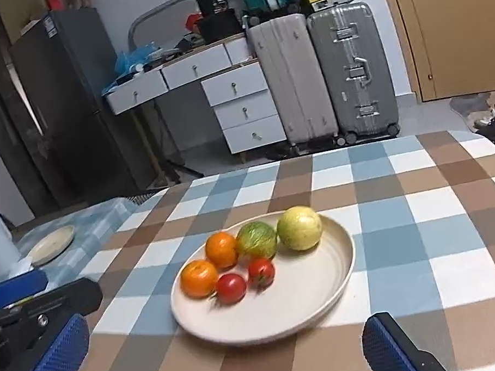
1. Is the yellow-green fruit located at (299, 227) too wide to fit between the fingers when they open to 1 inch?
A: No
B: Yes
B
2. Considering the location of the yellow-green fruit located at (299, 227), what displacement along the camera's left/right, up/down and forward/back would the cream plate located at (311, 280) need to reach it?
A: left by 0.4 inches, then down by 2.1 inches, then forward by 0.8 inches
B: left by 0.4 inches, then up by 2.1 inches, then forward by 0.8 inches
B
